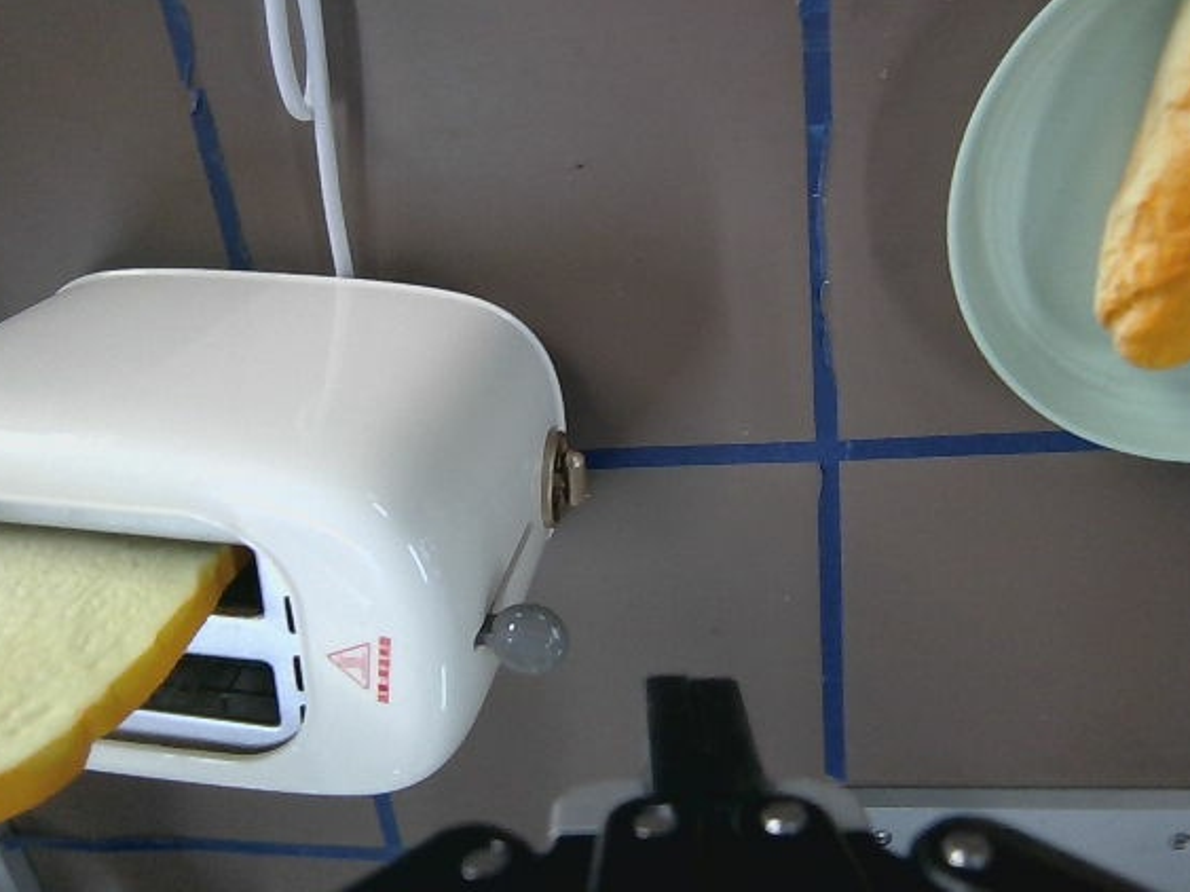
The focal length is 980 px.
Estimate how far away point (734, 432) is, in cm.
42.7
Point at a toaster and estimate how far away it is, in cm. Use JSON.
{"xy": [362, 432], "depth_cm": 29.7}
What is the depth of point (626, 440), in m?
0.43
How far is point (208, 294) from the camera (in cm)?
38.6
